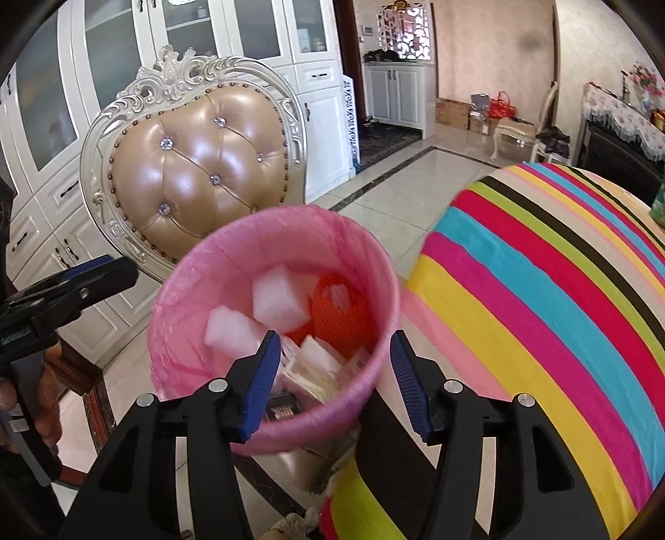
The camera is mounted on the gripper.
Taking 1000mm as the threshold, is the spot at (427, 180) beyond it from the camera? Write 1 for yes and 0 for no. 1
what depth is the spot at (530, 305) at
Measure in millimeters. 204mm
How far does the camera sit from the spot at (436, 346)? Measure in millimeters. 196mm
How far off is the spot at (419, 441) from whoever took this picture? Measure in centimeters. 14.5cm
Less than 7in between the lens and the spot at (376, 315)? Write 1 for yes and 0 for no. 0
